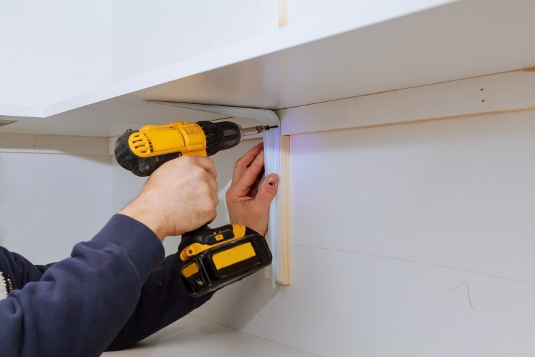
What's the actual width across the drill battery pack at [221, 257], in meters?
Around 0.068 meters across.
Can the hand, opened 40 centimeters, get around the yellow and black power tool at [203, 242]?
Yes
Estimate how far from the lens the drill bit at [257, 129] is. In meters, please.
I'd estimate 0.775 meters.
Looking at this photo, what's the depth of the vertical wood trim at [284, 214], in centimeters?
Looks like 78.4 centimeters.
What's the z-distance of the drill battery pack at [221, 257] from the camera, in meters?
Depth: 0.674 meters.
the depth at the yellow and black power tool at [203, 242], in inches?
26.8 inches, roughly.
